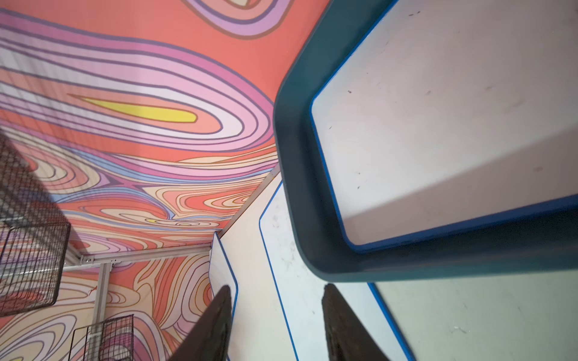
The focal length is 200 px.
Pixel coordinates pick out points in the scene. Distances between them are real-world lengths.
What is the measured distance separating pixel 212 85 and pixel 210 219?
0.51 meters

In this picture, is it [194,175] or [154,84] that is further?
[194,175]

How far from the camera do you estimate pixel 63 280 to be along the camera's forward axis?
2.284 feet

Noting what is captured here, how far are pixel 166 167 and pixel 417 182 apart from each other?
1.419 ft

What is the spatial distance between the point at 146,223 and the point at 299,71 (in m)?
0.63

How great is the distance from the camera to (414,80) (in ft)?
0.64

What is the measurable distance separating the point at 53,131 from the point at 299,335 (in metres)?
0.49

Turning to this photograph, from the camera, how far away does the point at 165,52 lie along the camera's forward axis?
0.23m

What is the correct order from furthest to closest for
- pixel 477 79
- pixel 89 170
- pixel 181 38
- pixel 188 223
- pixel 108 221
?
pixel 188 223 > pixel 108 221 > pixel 89 170 > pixel 181 38 > pixel 477 79

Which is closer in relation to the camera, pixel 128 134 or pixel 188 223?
pixel 128 134

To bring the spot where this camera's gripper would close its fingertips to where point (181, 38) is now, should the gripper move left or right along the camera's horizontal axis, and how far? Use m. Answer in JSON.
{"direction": "left", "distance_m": 0.110}

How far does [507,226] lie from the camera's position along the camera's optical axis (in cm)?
14.0

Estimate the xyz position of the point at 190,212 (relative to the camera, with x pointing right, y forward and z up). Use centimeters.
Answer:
(-27.6, 62.9, -9.3)

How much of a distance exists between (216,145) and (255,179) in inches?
6.46

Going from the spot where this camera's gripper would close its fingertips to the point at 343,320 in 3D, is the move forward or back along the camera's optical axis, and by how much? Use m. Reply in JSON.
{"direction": "back", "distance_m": 0.025}

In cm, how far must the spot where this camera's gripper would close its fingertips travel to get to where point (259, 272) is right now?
43.2

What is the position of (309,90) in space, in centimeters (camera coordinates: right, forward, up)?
(4.4, 29.9, 12.4)

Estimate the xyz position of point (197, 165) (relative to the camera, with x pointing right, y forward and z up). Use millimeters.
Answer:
(-175, 435, 30)

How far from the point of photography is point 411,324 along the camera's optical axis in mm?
204

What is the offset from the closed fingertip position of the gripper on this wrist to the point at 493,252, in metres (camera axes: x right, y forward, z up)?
(0.121, 0.019, 0.013)

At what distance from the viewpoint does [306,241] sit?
0.25m

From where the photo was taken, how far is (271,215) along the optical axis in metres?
0.46

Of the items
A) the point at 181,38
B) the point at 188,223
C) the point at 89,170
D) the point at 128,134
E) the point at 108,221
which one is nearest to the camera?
the point at 181,38

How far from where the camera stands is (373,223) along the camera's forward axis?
8.81 inches

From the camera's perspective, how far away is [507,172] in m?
0.14

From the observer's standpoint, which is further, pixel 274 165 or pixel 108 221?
pixel 108 221

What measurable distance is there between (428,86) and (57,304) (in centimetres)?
109.4
